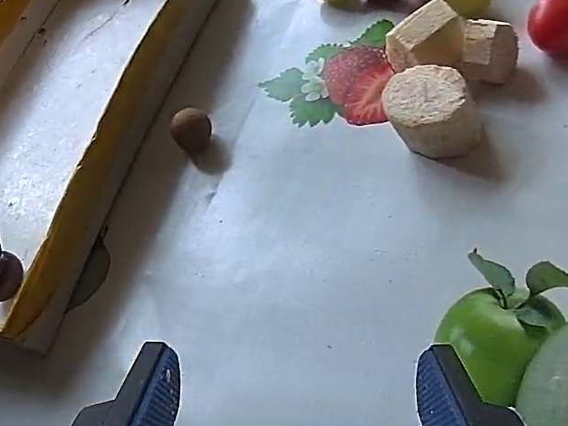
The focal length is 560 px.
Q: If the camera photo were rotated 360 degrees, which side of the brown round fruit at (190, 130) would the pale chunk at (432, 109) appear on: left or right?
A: right
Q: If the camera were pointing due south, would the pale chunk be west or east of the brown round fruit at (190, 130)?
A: west
